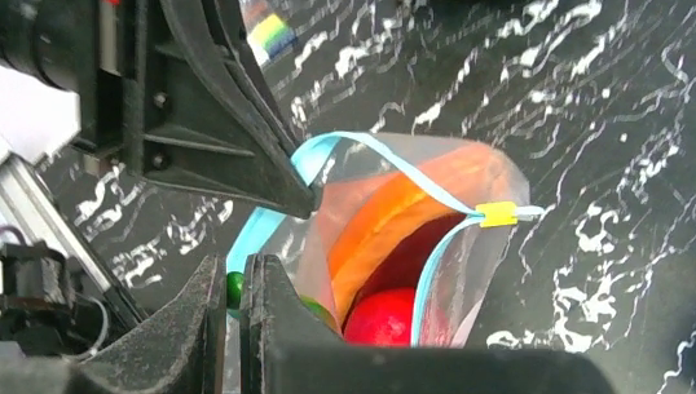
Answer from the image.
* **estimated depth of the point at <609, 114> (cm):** 53
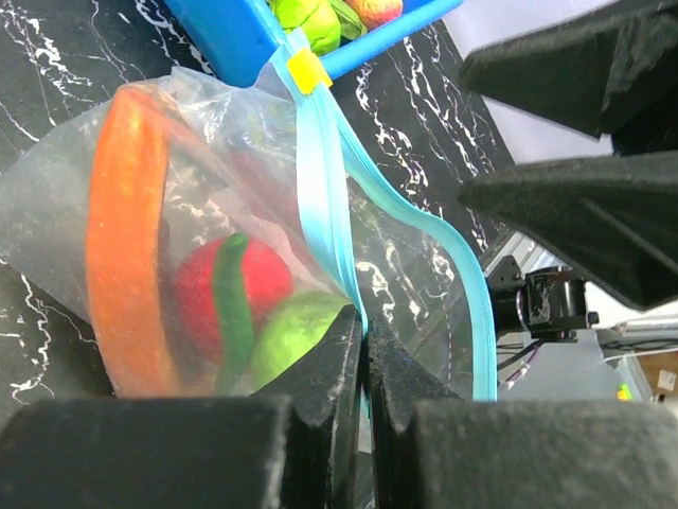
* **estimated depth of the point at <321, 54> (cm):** 43
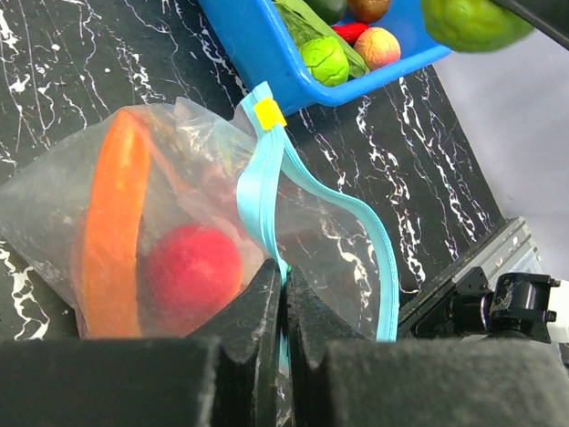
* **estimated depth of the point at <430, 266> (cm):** 60
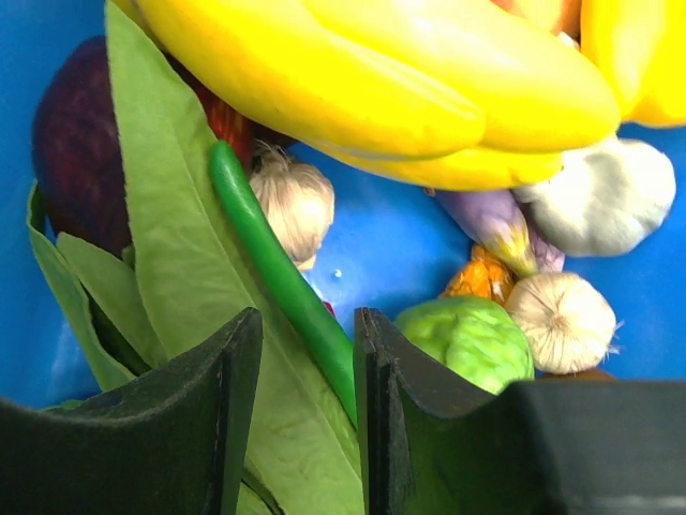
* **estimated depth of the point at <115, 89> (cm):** 13
